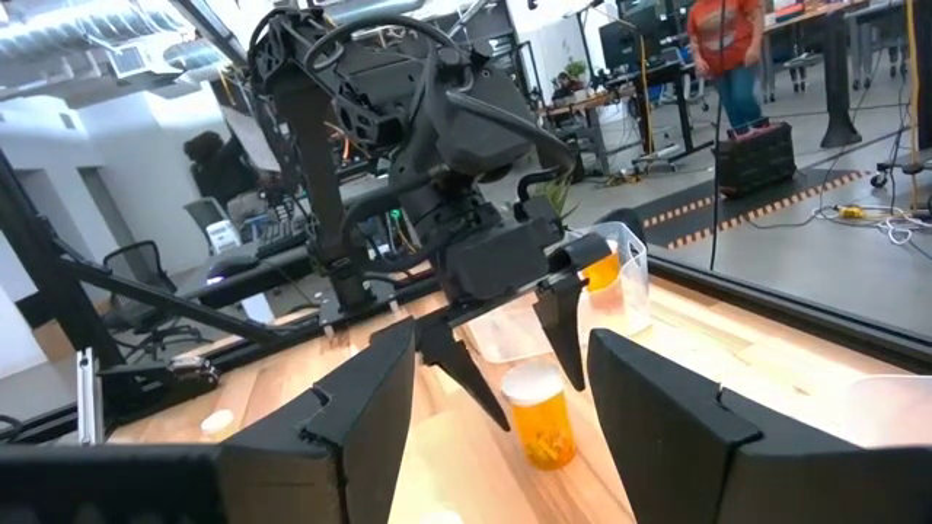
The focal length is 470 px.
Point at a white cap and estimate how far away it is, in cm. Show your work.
Position in the image: (532, 383)
Edge pixels: (501, 389), (561, 377)
Apparent size = √((561 − 501)² + (389 − 377)²) = 61 px
Real size ≈ 4.4 cm
Depth = focal length × real size / apparent size = 470 × 4.4 / 61 = 33.9 cm
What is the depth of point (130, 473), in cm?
3.4
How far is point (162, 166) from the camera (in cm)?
463.3
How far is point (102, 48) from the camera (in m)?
4.014
